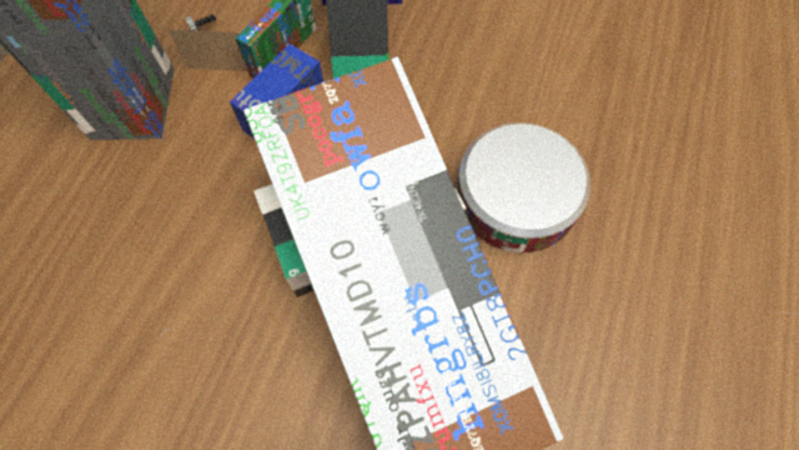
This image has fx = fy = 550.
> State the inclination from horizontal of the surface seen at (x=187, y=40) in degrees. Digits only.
90
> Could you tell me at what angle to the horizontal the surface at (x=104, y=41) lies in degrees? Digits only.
90
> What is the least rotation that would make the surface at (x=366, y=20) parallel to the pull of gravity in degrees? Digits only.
32
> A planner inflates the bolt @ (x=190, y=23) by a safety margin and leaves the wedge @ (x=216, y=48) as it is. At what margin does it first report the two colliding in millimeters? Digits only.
4
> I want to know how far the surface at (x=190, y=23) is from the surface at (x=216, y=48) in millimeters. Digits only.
48
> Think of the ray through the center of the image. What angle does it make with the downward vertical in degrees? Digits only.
24
